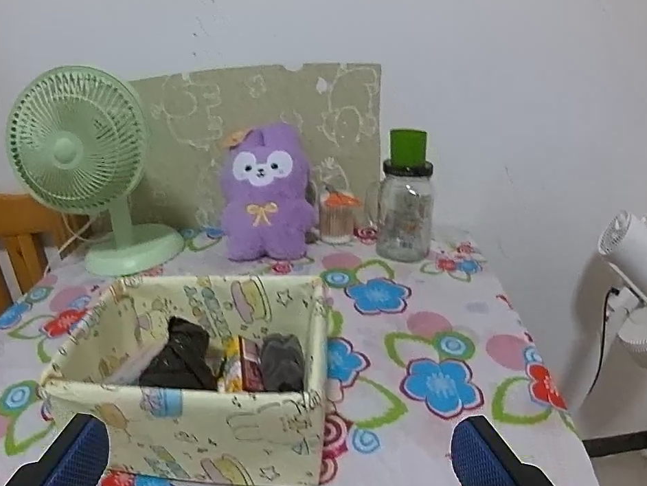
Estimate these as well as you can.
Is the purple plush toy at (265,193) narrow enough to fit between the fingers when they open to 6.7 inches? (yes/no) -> Yes.
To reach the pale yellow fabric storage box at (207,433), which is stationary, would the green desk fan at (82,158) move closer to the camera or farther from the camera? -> Closer.
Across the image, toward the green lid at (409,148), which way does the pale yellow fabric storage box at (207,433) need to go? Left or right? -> Right.
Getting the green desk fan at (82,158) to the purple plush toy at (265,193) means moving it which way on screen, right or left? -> Right.
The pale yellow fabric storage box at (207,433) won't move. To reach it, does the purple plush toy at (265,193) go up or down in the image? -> Down.
